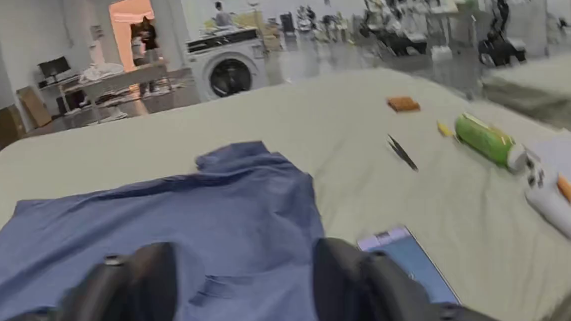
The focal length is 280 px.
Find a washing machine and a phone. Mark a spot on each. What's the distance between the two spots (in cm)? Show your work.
Washing machine: pixel (225, 59), depth ≈ 224.7 cm
Phone: pixel (399, 243), depth ≈ 28.6 cm
Offset in the image plane ≈ 72.7 cm
Depth offset = 224.7 - 28.6 = 196.1 cm
Straight-line distance = √(offset in the image plane² + depth offset²) = √(72.7² + 196.1²) = 209.1 cm
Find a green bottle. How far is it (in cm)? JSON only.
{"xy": [486, 139], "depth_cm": 39.1}
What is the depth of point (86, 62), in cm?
620.8
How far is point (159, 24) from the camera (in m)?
6.744
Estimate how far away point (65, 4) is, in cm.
577.3
